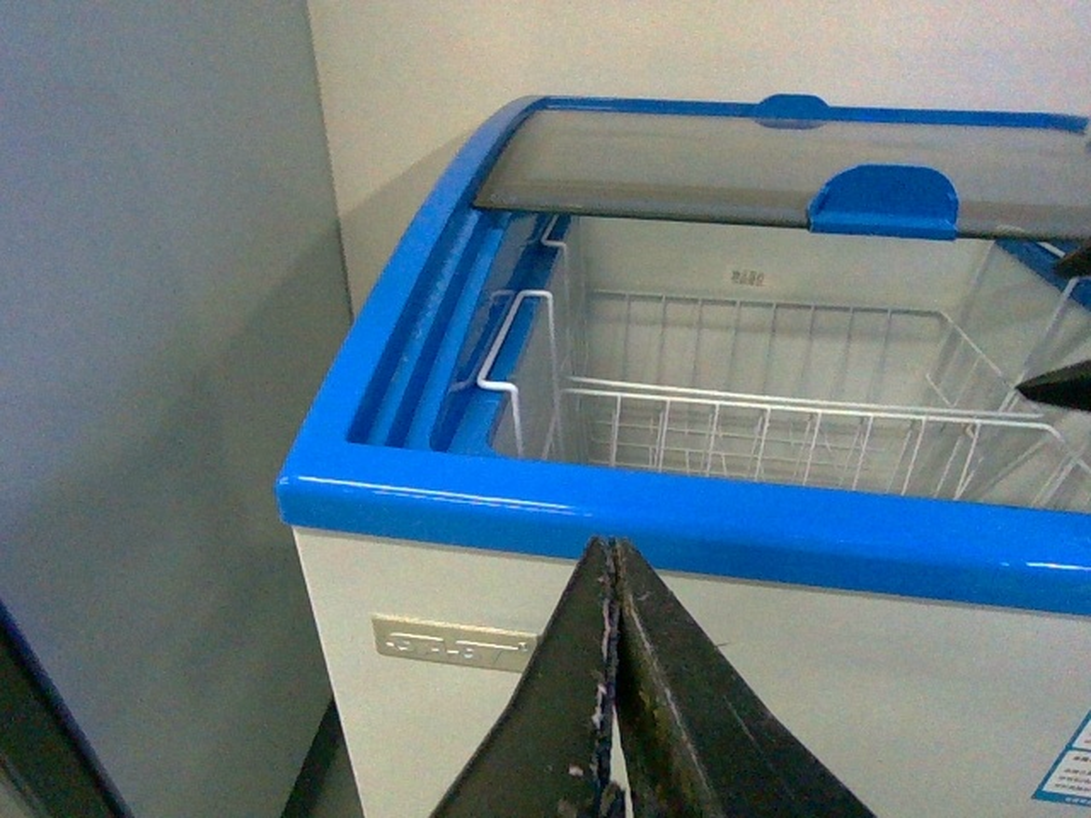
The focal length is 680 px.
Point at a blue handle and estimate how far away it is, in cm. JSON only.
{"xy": [883, 200], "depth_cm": 37.6}
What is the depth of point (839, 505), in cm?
23.2
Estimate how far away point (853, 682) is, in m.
0.258
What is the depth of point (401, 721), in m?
0.316
